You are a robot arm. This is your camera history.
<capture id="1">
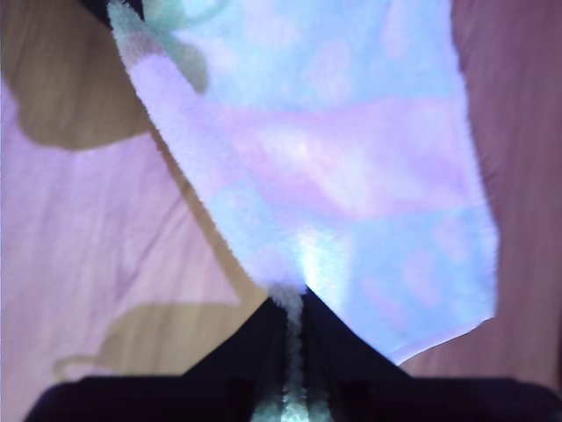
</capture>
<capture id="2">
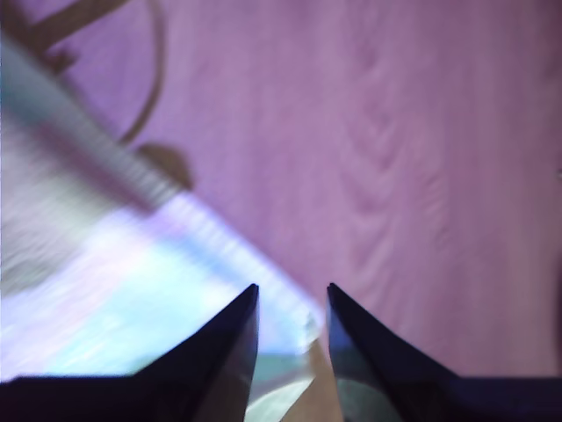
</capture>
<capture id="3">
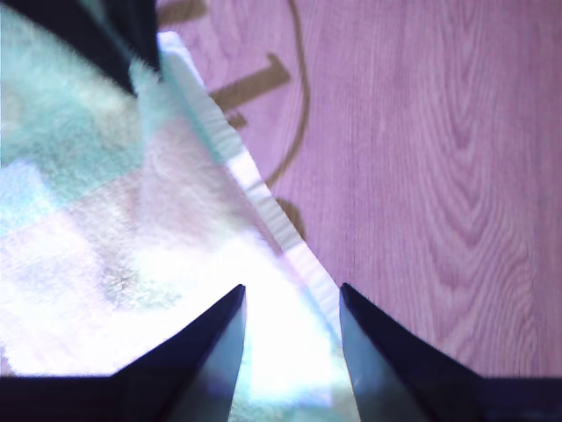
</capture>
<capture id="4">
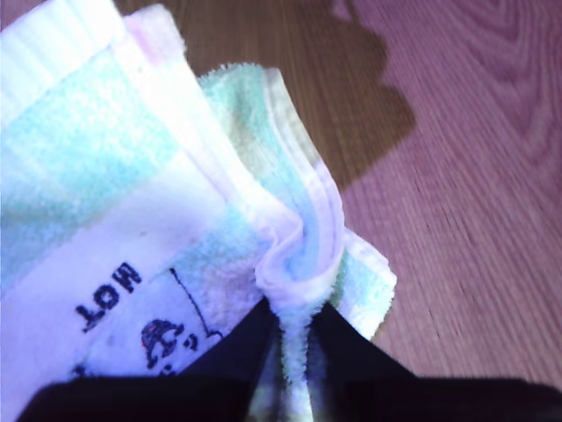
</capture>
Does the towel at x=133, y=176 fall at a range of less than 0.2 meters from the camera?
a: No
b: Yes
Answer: b
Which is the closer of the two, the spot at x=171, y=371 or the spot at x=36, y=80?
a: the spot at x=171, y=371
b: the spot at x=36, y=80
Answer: b
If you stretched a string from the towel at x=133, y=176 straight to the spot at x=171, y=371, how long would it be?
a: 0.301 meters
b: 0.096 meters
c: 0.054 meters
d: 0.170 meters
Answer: c
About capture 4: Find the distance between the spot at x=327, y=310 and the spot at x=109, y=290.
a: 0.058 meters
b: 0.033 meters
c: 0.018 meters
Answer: a
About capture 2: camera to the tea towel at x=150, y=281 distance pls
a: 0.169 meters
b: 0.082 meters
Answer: a
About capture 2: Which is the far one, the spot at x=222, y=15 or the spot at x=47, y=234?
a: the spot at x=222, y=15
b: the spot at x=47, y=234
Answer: a
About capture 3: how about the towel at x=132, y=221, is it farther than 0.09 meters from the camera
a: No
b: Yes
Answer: b
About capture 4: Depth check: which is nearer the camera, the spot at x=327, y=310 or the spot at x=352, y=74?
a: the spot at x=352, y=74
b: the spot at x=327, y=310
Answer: b
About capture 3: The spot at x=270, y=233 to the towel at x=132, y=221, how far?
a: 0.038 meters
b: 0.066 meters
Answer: b
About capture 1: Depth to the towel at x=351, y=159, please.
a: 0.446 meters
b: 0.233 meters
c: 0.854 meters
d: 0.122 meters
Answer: b
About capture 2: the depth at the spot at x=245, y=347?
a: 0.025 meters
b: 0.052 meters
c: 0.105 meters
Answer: c
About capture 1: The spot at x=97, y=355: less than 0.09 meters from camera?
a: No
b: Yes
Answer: a
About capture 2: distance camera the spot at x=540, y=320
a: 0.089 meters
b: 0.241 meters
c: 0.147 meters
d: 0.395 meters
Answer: b
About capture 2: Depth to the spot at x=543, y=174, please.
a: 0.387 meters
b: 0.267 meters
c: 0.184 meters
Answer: b
